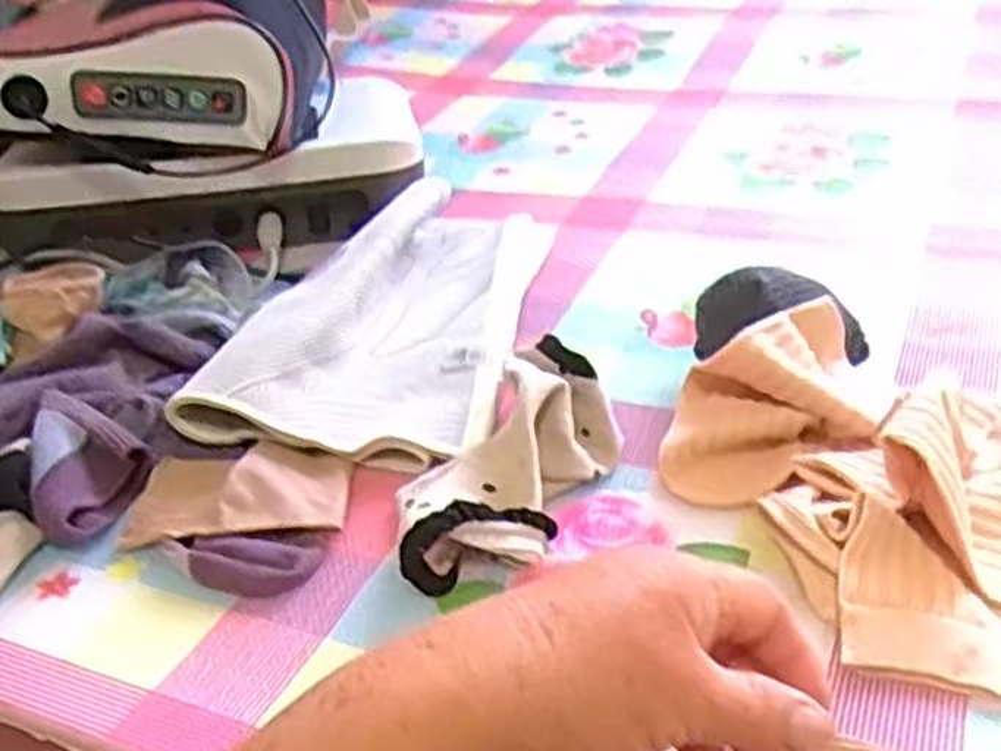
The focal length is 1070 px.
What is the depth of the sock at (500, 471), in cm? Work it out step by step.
Edge pixels: (595, 372), (416, 589)
Real size ≈ 13.1 cm
Size in pixels = √((595 − 416)² + (589 − 372)²) = 281 px
Distance from the camera = focal length × real size ÷ size in pixels = 1070 × 13.1 ÷ 281 = 49.9 cm
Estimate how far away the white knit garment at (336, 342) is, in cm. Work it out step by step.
Edge pixels: (238, 443), (519, 215)
Real size ≈ 21.8 cm
Size in pixels = √((519 − 238)² + (443 − 215)²) = 362 px
Distance from the camera = focal length × real size ÷ size in pixels = 1070 × 21.8 ÷ 362 = 64.4 cm
